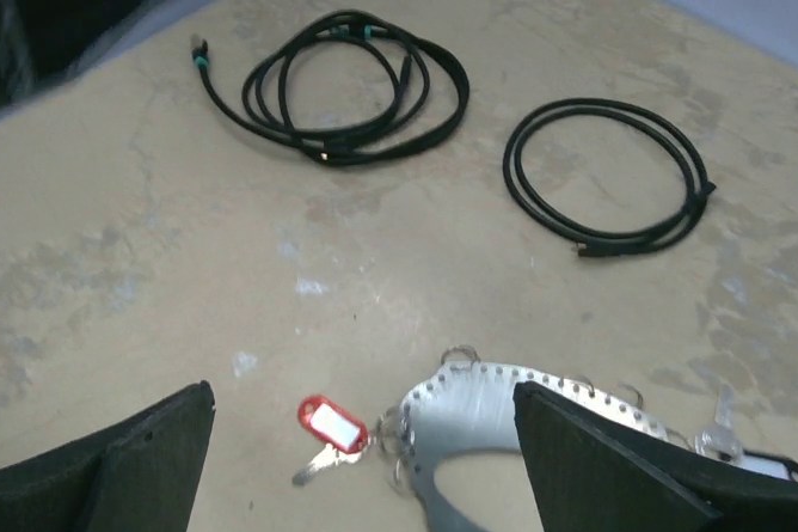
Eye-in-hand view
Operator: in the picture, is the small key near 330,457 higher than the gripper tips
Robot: no
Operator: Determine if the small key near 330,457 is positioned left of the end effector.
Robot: yes
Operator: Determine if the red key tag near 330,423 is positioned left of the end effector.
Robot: yes
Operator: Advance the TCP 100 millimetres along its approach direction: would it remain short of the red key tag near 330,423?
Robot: no
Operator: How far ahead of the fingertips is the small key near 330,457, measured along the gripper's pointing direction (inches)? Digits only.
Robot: 2.4
